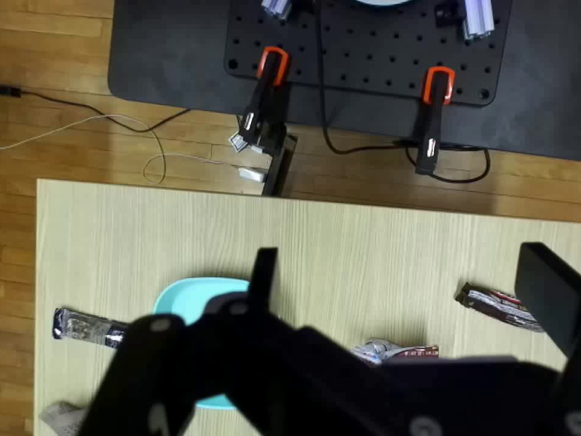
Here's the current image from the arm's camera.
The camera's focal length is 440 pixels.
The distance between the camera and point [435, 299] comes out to 59.6 centimetres.
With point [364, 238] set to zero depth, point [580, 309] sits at -48.5 centimetres.
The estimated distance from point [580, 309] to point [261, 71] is 43.7 centimetres.
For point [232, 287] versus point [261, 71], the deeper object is point [232, 287].
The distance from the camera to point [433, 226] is 58.9 centimetres.
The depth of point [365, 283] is 61.0 centimetres.
